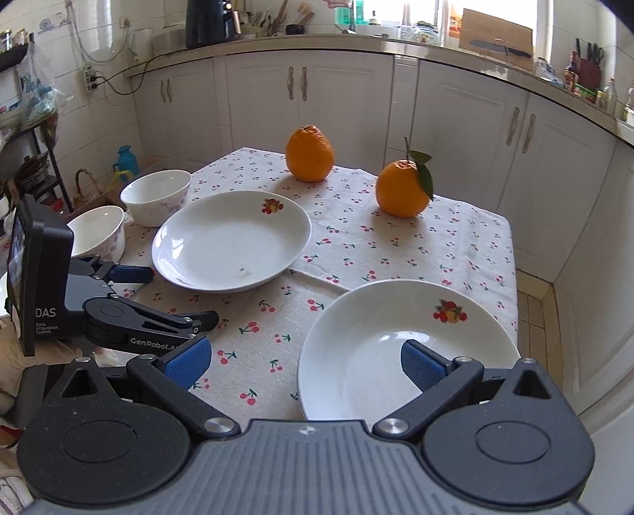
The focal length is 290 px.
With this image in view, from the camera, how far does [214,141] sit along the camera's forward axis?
137.7cm

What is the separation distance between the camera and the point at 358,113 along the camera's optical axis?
3.193ft

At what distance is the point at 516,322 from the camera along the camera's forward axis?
270 millimetres

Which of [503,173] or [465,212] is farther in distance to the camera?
[503,173]

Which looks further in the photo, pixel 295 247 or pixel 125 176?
pixel 125 176

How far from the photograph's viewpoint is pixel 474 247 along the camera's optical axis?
36.5cm

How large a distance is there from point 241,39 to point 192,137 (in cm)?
61.1

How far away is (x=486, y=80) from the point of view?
0.664 m

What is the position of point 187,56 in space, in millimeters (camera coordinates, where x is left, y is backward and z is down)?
(588, -1068, -1054)

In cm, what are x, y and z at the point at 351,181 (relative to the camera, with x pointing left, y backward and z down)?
(-7.4, -48.0, -15.3)

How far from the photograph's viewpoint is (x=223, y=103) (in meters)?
1.206

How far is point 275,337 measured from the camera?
0.848 ft

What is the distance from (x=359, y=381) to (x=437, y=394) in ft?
0.533

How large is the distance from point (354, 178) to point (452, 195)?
688 millimetres

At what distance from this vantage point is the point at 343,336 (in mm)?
241

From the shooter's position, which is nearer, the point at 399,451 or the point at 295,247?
the point at 399,451

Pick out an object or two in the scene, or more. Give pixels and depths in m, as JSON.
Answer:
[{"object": "tiled floor", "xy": [535, 309], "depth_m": 0.957}, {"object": "cherry-print tablecloth", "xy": [254, 329], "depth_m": 0.263}]

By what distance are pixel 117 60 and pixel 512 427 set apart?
211.4cm
